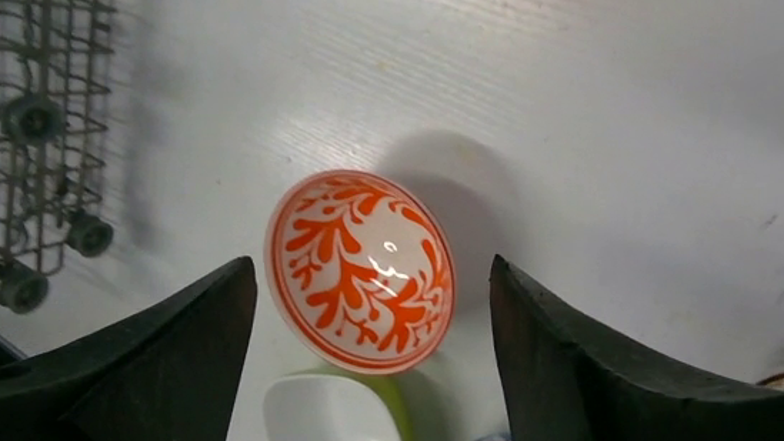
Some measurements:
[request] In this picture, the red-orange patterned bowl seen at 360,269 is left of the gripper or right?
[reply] Confirmed: left.
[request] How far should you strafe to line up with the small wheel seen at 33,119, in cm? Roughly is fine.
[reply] 22 cm to the left, approximately.
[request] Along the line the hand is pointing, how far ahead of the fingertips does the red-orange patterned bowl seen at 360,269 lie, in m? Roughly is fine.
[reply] Estimated 0.11 m.
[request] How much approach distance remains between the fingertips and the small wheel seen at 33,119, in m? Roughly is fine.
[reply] 0.18 m ahead.
